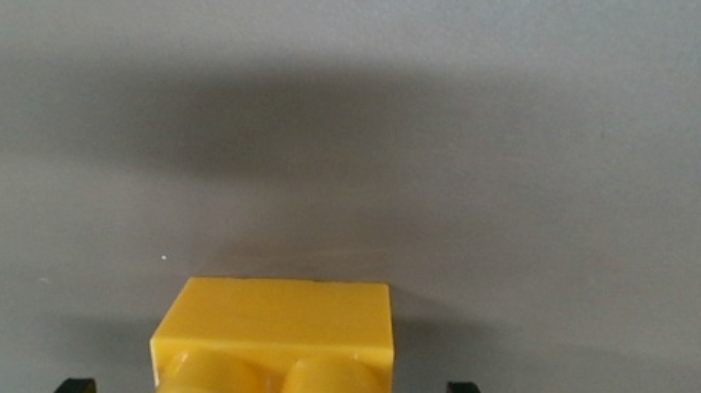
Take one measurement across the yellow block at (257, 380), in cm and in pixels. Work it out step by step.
Actual span ≈ 6.1 cm
Endpoints: (154, 374), (391, 388)
Span in the image = sqrt((391 - 154)^2 + (388 - 374)^2) = 237 px
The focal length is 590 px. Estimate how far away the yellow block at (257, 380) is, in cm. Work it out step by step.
Depth = focal length * actual span / span in the image = 590 * 6.1 / 237 = 15.2 cm
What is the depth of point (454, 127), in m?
0.163
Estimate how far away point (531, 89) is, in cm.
15.9
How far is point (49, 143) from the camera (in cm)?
17.2
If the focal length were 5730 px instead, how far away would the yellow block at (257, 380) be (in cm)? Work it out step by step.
Depth = focal length * actual span / span in the image = 5730 * 6.1 / 237 = 147.5 cm
